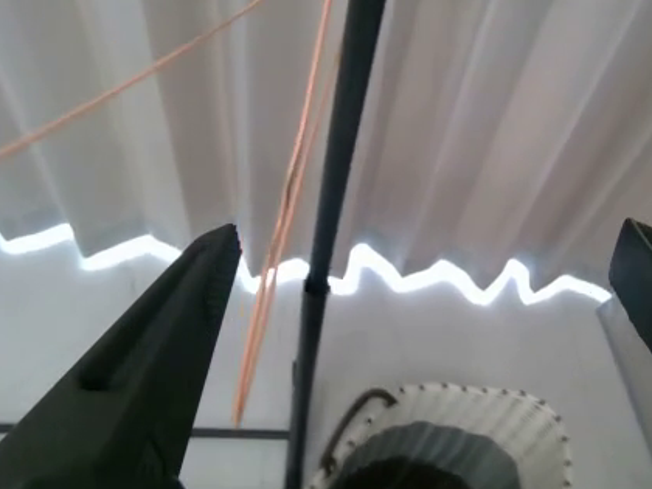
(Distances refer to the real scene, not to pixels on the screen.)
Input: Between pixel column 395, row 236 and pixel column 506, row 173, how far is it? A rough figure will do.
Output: 33 centimeters
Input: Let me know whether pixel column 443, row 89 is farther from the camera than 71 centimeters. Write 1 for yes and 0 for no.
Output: 1
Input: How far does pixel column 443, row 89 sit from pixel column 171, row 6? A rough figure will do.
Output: 48 centimeters
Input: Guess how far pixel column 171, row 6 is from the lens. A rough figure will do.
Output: 83 centimeters
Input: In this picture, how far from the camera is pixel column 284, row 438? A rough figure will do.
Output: 111 centimeters
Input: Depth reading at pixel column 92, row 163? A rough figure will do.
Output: 111 centimeters
